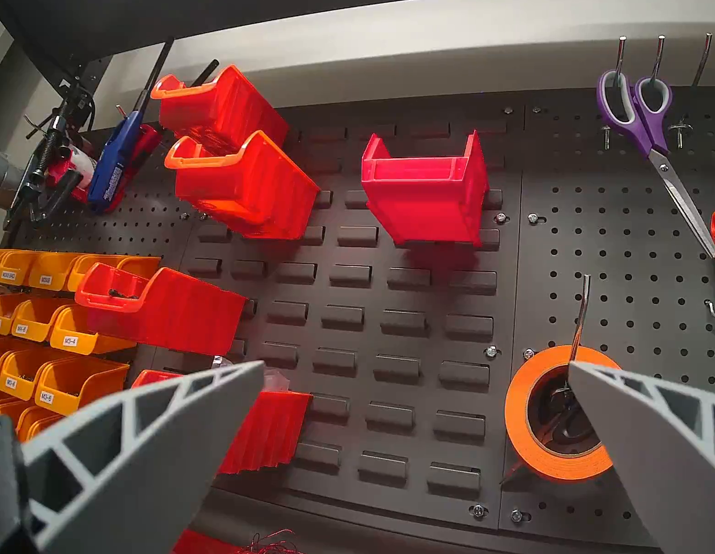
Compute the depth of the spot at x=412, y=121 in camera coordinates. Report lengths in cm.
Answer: 56.4
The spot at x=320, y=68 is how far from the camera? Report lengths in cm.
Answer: 83.9
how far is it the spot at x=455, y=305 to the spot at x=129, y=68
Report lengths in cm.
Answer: 108.5
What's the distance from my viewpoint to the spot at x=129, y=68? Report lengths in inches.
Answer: 43.2
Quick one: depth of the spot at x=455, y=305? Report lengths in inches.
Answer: 18.8
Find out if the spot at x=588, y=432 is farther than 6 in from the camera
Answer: Yes.
